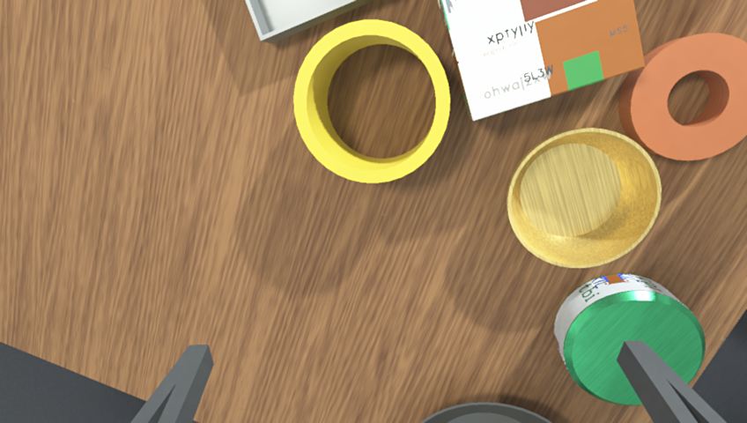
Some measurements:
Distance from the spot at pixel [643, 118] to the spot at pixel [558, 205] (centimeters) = 7.1
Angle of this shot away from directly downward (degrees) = 18
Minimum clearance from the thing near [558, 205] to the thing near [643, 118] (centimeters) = 0.6
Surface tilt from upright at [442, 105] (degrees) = 90
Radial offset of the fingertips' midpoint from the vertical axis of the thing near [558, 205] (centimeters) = 9.0
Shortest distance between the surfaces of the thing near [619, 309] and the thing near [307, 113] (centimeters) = 14.3
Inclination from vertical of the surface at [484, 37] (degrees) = 90
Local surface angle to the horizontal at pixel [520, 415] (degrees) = 38
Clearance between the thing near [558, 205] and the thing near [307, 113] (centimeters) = 5.0
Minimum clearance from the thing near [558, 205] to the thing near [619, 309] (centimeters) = 2.2
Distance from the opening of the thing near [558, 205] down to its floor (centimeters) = 2.7
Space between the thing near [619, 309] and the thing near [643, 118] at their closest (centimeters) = 8.1
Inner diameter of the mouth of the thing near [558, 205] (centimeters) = 8.3
